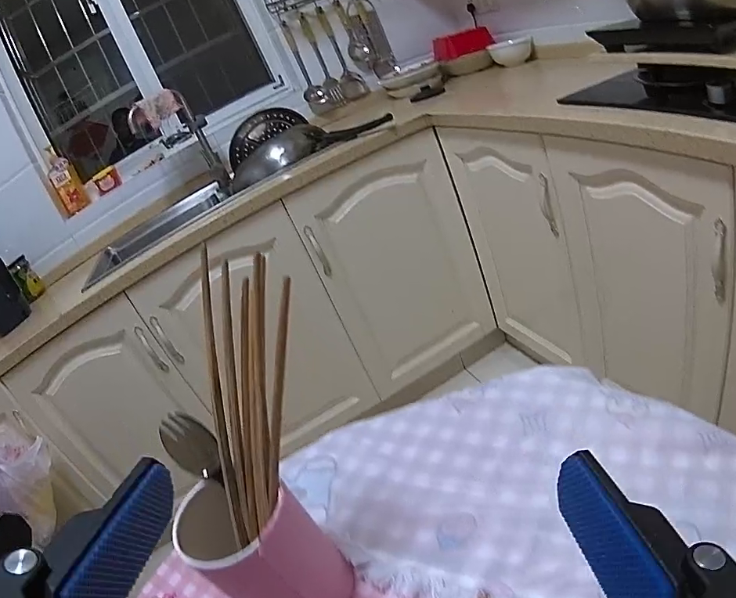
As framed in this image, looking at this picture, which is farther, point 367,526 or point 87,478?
point 87,478

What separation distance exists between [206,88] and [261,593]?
1.651 m

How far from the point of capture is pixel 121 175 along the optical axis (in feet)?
4.819

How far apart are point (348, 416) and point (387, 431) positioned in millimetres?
987

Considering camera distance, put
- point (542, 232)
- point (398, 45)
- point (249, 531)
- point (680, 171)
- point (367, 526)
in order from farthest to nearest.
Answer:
1. point (398, 45)
2. point (542, 232)
3. point (680, 171)
4. point (367, 526)
5. point (249, 531)

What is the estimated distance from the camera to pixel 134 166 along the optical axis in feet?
4.865

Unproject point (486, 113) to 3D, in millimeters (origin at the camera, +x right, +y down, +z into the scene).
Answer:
(246, -389, 936)

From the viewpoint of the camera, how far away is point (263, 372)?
0.270 m

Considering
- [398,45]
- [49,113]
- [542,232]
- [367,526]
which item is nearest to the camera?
[367,526]

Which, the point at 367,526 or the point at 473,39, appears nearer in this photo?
the point at 367,526

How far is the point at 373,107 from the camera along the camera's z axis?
4.992 ft

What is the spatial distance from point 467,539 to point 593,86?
2.892 ft

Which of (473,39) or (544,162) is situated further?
(473,39)

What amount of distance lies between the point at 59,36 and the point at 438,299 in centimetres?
156.1

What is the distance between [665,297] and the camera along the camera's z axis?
2.386ft

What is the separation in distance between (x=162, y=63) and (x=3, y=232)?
0.792m

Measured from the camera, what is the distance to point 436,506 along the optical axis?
33.1cm

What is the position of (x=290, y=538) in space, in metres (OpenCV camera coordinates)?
(-0.044, 0.136, 0.250)

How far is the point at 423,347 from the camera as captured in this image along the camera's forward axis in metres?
1.405

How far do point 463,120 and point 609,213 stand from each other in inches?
16.23

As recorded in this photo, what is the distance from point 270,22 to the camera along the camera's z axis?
1.456 metres

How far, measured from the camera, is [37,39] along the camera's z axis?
3.945 feet

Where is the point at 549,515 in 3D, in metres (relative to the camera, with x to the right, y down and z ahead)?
(0.122, 0.144, 0.286)
